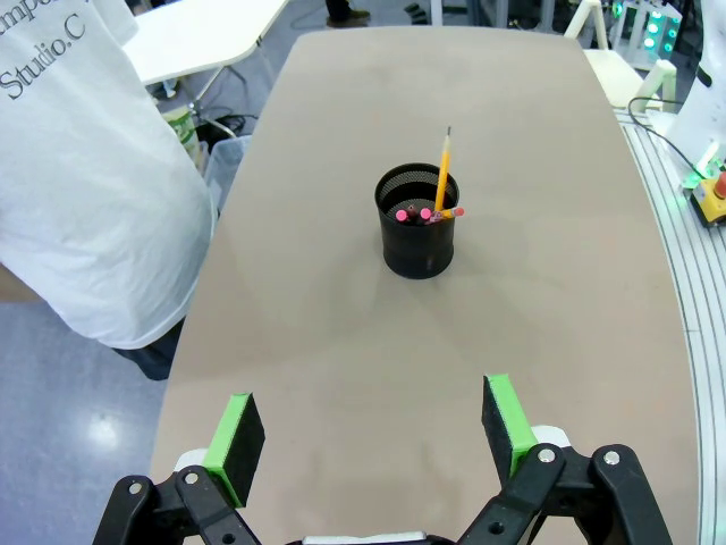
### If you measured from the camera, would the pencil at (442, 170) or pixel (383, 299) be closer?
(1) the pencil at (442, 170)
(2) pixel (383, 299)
(1)

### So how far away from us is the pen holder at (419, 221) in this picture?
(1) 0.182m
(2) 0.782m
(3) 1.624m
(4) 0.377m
(4)

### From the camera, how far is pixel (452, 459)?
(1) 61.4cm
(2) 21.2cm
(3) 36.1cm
(3)

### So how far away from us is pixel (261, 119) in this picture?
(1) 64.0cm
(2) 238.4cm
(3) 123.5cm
(1)

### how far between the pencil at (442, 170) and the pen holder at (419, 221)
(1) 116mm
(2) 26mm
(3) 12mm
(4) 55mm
(4)

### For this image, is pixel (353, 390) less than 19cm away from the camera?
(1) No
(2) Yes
(1)

